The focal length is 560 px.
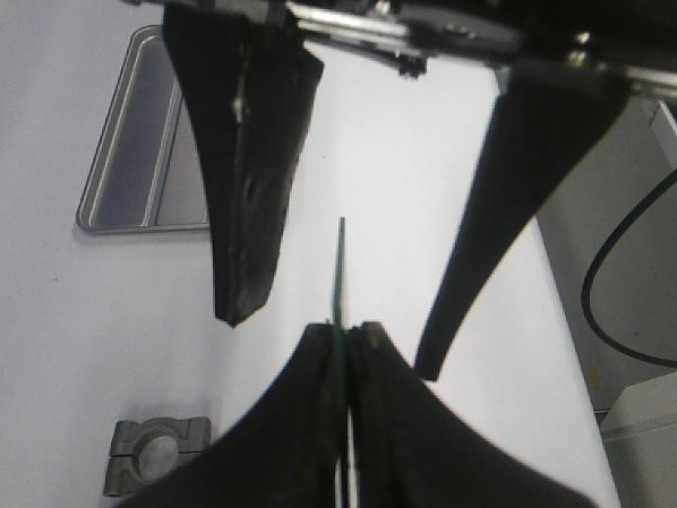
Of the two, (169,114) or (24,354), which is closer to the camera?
(24,354)

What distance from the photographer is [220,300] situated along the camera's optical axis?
14.0cm

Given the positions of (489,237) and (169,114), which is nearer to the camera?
(489,237)

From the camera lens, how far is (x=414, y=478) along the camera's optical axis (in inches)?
2.48

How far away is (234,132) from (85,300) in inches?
11.30

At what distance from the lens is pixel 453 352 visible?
339 millimetres

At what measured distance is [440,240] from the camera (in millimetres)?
383

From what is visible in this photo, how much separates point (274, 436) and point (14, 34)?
0.57 metres

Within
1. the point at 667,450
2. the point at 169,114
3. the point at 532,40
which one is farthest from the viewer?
the point at 667,450

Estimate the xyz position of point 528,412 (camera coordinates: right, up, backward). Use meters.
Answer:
(0.107, -0.089, -0.319)

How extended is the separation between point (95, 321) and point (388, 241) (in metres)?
0.20

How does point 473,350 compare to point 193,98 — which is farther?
point 473,350

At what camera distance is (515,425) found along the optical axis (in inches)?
12.41

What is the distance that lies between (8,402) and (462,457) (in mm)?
342

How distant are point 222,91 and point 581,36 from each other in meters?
0.07

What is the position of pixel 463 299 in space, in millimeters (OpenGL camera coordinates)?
(28, -10, -127)

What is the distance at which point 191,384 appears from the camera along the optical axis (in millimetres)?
337

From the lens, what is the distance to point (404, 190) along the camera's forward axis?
407 millimetres

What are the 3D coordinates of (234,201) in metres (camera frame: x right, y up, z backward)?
(-0.024, 0.012, -0.130)

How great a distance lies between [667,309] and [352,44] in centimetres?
116.8

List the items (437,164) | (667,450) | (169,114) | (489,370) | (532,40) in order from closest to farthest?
(532,40) → (489,370) → (437,164) → (169,114) → (667,450)

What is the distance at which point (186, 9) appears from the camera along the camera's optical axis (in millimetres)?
132

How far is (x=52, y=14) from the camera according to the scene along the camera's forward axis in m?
0.53
